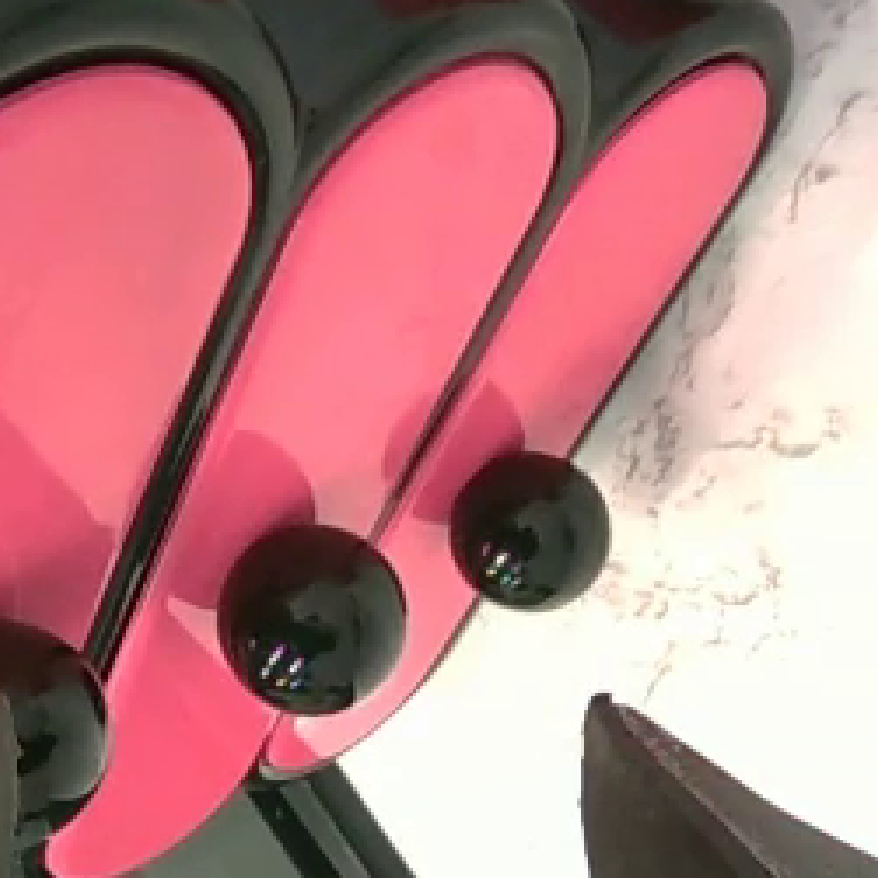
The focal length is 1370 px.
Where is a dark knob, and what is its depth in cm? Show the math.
Pixel: (313, 596)
Edge pixels: (313, 526), (313, 715)
Size in the image = 715 − 526 = 189 px
Real size ≈ 3.0 cm
Depth = focal length × real size ÷ size in the image = 1370 × 3.0 ÷ 189 = 21.7 cm
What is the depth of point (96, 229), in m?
0.145
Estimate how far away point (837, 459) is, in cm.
25.0
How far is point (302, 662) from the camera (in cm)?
21.3
